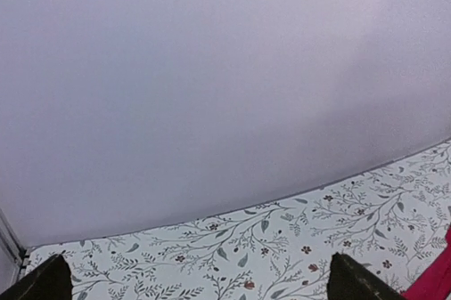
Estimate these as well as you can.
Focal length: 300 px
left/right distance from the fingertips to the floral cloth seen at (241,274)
My estimate is 0.07 m right.
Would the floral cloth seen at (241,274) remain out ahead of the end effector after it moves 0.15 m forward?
Yes
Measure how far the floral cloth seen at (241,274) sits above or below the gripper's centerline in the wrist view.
Looks like 0.32 m down.
